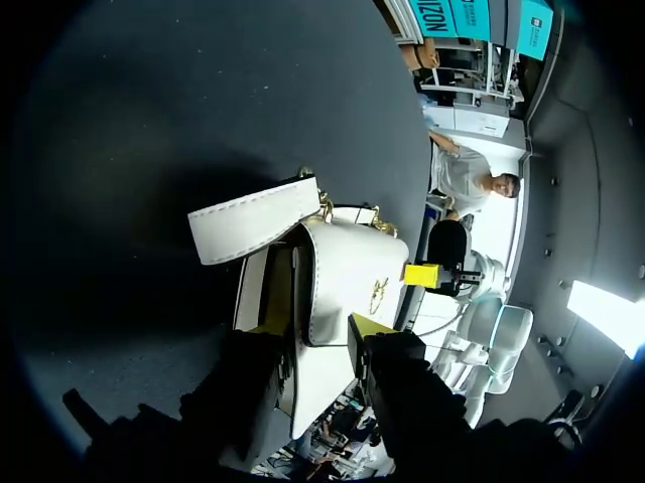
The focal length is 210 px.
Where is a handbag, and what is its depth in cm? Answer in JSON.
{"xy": [324, 262], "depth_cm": 10.1}
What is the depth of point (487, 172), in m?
1.20
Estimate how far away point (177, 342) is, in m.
0.08
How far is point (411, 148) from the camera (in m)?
0.38
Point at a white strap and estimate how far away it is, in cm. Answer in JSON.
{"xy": [229, 230], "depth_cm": 6.0}
